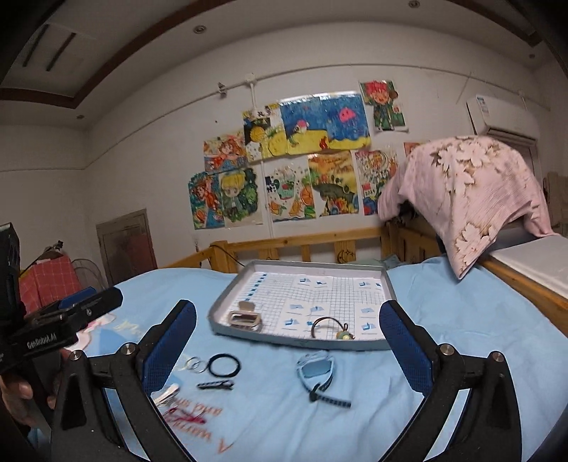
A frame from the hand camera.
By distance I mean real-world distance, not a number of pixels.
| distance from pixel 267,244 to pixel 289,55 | 1.295 m |
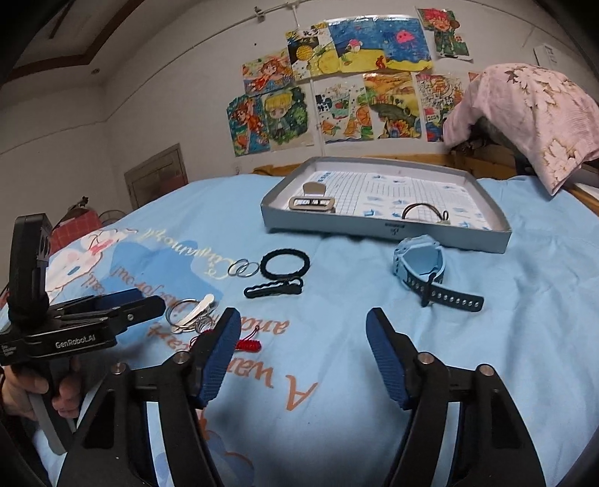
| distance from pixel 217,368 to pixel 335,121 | 1.233 m |
